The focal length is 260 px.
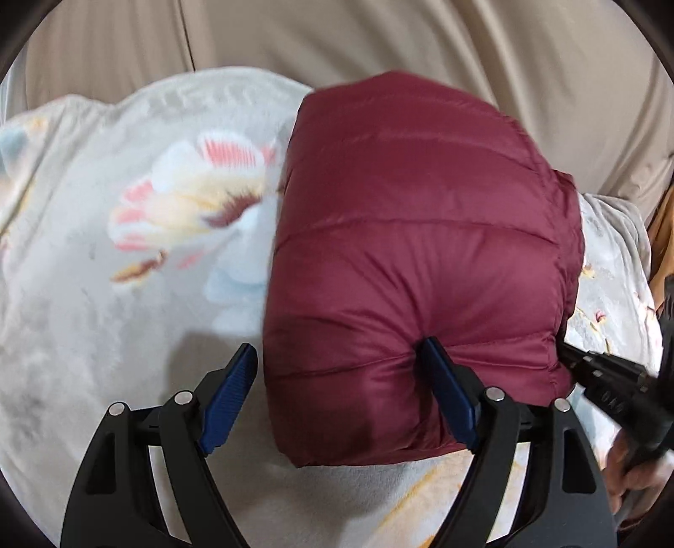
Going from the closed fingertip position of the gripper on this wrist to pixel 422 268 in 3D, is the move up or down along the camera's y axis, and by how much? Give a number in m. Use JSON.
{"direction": "up", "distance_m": 0.038}

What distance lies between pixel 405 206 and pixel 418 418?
3.48 inches

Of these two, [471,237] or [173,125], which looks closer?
[471,237]

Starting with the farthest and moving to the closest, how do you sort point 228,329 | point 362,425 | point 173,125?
point 173,125
point 228,329
point 362,425

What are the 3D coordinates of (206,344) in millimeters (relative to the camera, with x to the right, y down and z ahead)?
(-80, 42, 142)

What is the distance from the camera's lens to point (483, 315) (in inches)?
3.85

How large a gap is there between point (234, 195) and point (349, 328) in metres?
0.186

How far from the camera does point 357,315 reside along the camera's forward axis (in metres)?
0.094

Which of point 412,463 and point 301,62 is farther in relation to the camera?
point 301,62

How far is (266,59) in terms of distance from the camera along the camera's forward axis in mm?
277

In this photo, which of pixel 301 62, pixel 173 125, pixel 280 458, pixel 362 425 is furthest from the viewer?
pixel 301 62

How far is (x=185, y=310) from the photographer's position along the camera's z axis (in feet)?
0.502

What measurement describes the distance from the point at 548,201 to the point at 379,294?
117mm

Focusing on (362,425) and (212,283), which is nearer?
(362,425)

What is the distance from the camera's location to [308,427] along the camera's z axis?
9.2 centimetres

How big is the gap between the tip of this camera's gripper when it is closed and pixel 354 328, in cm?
4.1

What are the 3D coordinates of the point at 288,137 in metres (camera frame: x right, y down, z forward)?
(-0.061, -0.174, 0.290)

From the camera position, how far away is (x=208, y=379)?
0.262 ft

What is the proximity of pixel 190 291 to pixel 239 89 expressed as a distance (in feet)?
0.938

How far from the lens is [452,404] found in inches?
2.91

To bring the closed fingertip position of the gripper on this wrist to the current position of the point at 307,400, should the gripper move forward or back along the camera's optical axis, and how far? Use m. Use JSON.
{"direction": "back", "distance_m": 0.037}

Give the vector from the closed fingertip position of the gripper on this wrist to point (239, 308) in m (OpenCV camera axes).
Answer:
(-0.064, -0.013, 0.033)

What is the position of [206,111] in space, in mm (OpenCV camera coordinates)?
(-163, -206, 249)

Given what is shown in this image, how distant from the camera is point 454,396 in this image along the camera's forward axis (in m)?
0.073

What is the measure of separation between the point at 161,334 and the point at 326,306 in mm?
121

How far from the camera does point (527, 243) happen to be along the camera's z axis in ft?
0.327

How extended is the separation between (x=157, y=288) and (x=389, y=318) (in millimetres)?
164
